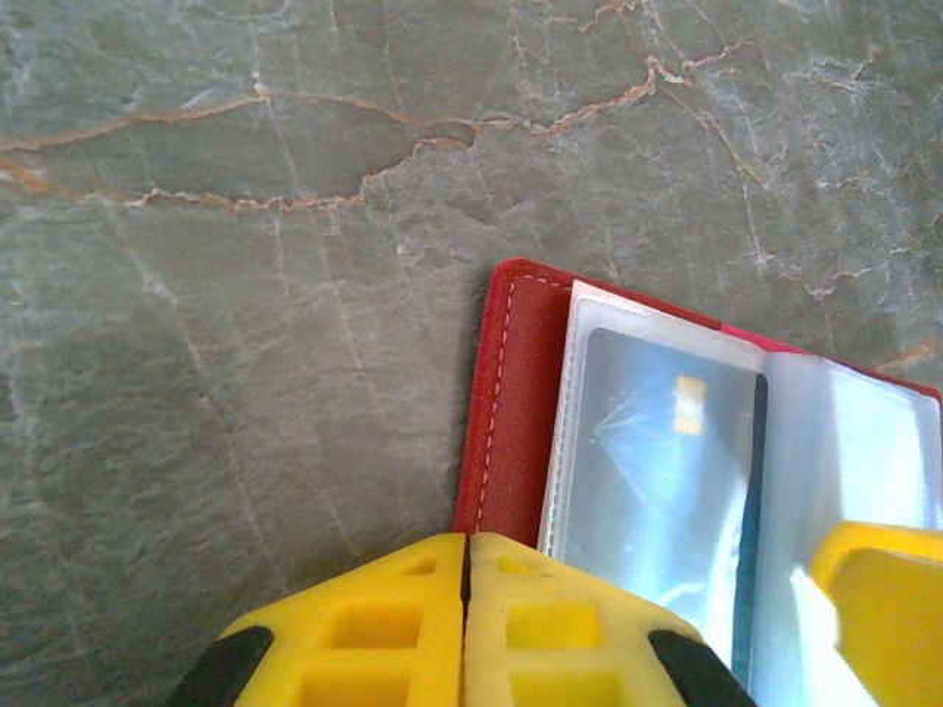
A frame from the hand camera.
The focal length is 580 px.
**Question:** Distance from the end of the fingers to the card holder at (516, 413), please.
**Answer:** Close to 27 millimetres.

